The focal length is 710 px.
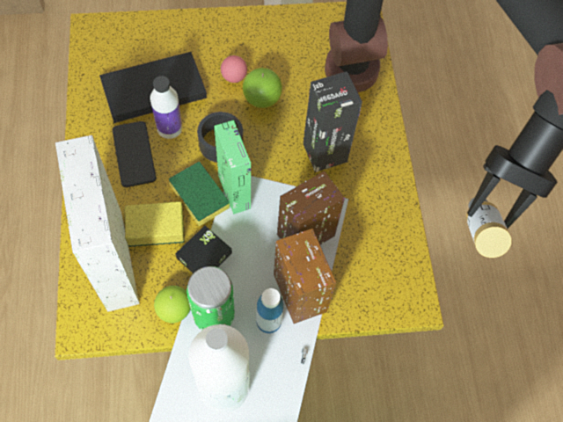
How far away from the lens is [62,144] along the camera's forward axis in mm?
1125

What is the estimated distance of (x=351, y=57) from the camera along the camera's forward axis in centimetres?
143.9

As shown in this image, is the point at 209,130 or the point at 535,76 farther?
the point at 209,130

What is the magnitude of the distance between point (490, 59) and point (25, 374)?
2.001 metres

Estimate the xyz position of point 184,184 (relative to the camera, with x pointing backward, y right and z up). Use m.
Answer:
(-1.392, -0.190, 0.053)

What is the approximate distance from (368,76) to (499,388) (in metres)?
1.174

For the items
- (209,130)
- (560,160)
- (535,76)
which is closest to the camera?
(535,76)

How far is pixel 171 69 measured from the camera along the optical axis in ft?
4.968

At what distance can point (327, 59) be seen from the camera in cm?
153.0

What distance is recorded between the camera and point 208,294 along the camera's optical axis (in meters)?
1.163

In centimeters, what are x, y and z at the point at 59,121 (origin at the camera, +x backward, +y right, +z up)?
(-254.1, -79.4, 31.9)

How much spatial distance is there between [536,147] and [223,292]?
1.750ft

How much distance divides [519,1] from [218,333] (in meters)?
0.597

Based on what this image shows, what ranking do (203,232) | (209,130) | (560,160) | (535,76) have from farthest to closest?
(560,160) > (209,130) > (203,232) > (535,76)

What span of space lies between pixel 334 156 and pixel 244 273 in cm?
29.7

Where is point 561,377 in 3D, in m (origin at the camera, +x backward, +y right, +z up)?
(-2.207, 0.870, -0.518)

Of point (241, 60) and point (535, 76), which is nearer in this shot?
point (535, 76)

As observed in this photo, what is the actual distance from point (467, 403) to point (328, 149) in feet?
3.795

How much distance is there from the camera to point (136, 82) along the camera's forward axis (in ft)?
4.908

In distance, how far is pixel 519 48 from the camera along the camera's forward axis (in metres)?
2.766

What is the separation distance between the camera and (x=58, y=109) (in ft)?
8.410

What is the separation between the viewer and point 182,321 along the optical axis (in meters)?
1.299
